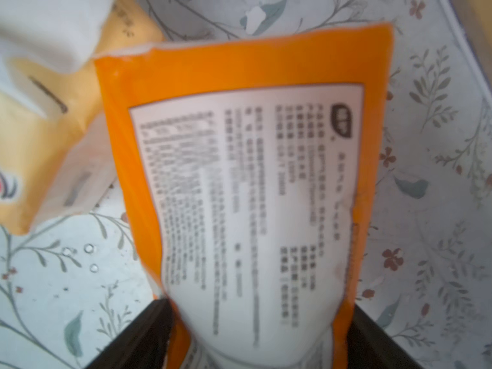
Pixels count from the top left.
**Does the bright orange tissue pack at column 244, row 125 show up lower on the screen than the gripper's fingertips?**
no

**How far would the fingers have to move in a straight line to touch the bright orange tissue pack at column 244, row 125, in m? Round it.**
0.08 m

